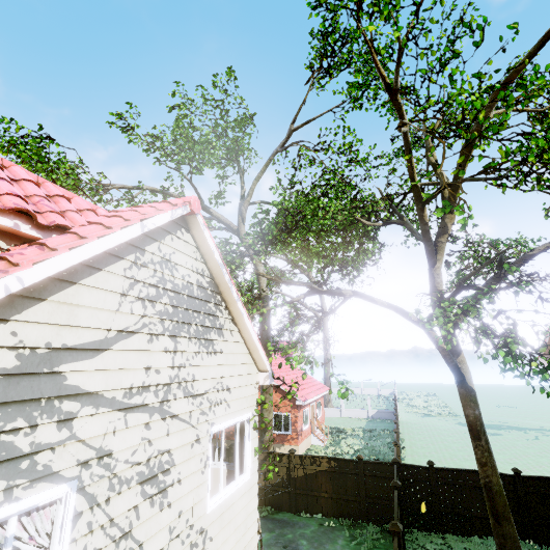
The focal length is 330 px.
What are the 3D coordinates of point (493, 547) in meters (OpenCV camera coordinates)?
(7.96, 9.91, 13.02)

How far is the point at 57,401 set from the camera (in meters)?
3.67

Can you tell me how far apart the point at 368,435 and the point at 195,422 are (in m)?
29.6

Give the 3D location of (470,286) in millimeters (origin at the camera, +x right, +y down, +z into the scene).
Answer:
(6212, 348, 10755)

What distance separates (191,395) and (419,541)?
13.0 meters

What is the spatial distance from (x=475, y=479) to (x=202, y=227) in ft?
50.0

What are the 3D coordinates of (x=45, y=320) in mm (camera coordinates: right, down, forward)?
(-2470, 475, 3552)

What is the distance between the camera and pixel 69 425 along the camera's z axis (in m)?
3.78

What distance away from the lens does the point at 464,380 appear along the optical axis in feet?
38.4

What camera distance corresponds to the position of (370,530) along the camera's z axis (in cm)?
1424

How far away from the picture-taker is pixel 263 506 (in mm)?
16482

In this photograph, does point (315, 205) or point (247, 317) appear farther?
point (315, 205)

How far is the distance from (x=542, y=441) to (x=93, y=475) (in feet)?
121

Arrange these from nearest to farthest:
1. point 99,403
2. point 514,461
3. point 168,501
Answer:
point 99,403 < point 168,501 < point 514,461

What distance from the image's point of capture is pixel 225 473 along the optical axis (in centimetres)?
873

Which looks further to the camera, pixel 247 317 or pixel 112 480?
pixel 247 317

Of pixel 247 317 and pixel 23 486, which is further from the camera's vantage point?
pixel 247 317

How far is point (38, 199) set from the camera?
419cm

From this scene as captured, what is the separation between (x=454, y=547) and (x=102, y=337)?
1546 centimetres

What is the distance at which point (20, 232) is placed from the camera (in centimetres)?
370

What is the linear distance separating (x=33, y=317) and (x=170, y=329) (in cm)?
235

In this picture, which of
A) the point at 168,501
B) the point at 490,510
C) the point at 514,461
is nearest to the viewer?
the point at 168,501

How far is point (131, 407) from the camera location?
4692mm
